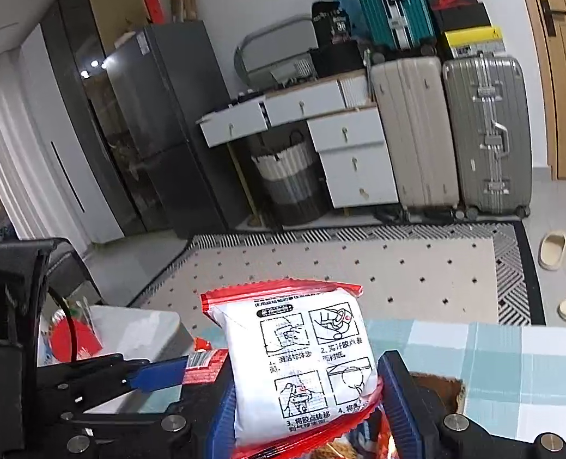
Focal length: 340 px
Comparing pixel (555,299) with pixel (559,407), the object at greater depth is pixel (555,299).
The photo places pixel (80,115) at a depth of 2.72 m.
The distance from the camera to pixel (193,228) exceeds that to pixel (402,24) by 1.38 m.
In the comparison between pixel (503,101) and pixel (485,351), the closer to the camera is pixel (485,351).
